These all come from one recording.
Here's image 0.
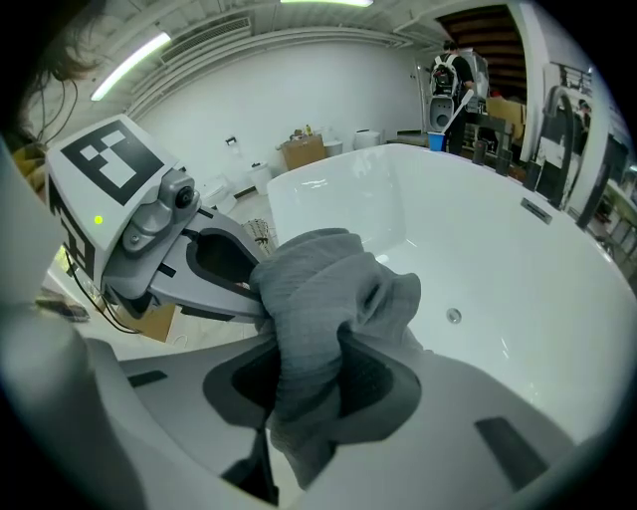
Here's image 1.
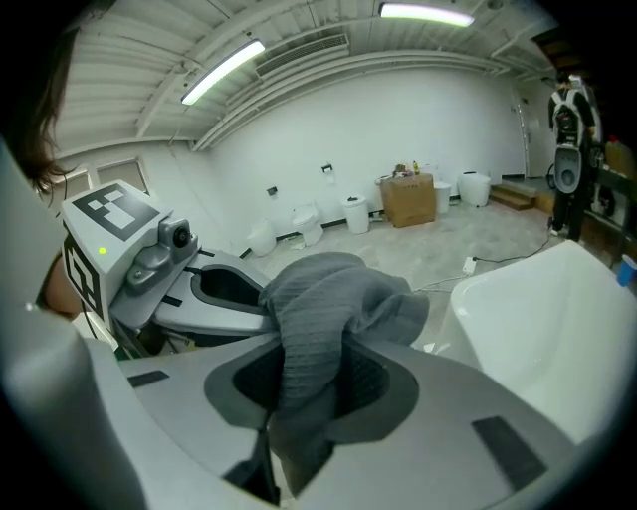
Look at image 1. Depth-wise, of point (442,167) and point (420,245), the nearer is point (420,245).
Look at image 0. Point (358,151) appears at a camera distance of 0.63 metres.
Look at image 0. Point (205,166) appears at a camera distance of 2.14 metres.
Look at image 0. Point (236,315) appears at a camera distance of 0.10 metres.
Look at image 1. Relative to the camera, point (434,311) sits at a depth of 0.78 metres.
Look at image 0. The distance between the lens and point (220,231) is 0.13 metres.
